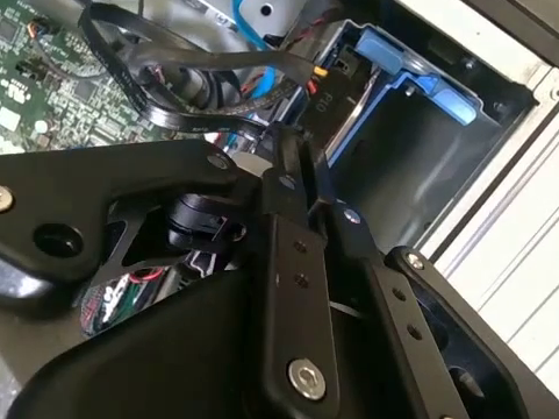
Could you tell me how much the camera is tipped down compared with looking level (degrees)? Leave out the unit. 67
